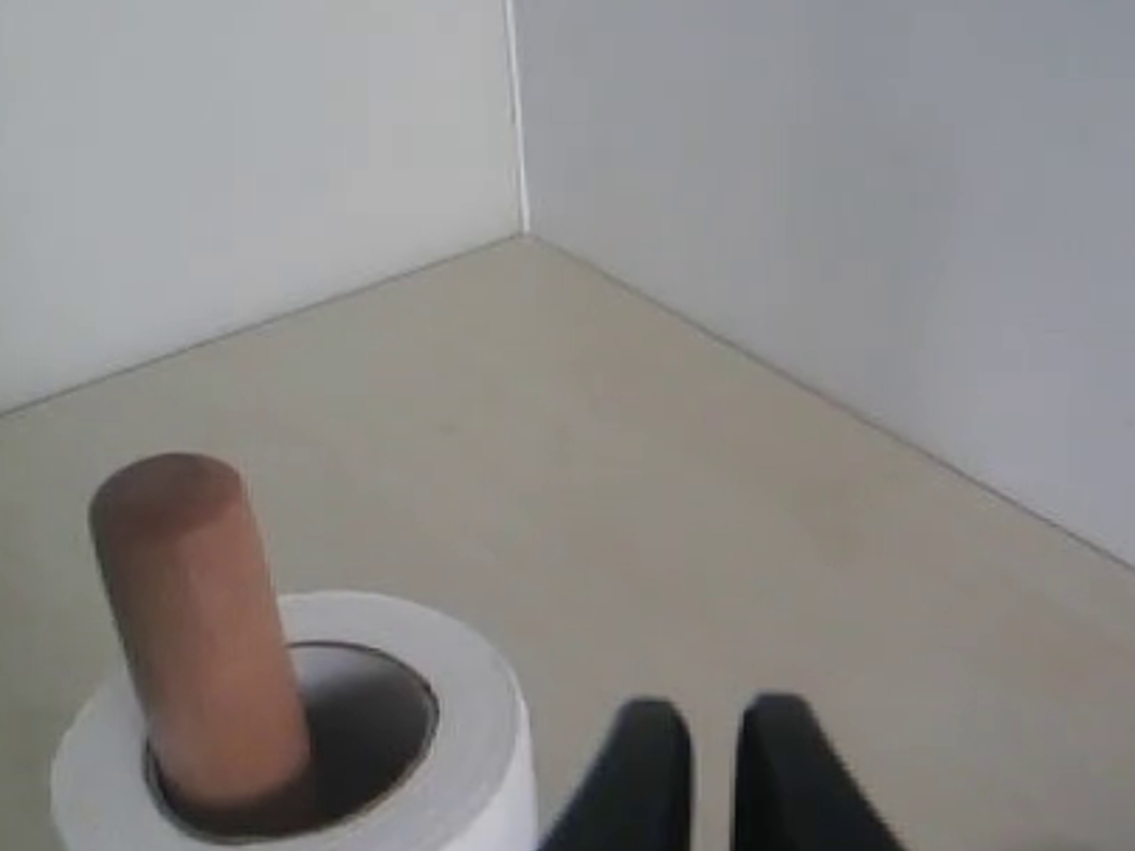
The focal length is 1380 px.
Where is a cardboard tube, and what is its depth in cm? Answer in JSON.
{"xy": [181, 556], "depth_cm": 20.6}
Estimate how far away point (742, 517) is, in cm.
75.8
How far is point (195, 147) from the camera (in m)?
0.825
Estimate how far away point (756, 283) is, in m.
0.861
